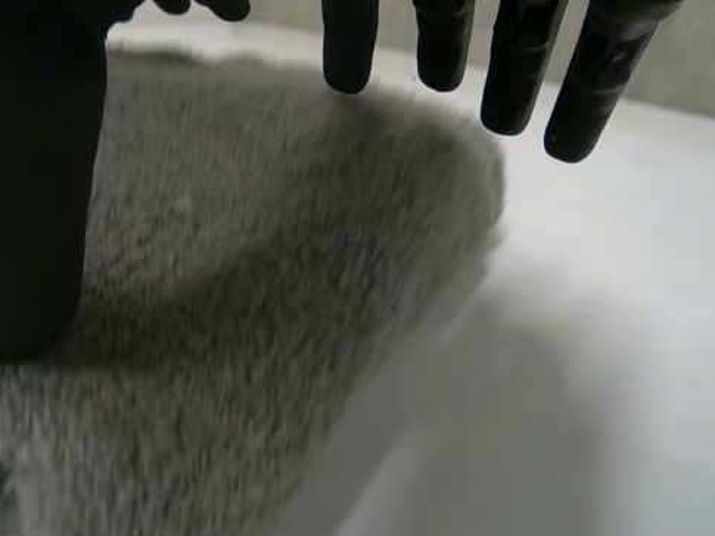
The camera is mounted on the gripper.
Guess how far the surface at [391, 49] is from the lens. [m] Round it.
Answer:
I'd say 0.78 meters.
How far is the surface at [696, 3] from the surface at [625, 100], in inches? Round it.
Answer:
About 4 inches, straight-line.
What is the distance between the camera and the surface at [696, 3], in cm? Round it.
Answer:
57 centimeters from the camera.
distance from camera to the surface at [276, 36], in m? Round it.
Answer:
It's roughly 0.81 meters from the lens.
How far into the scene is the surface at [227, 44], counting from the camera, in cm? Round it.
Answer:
Approximately 74 centimeters.
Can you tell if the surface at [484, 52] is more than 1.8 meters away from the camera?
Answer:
No
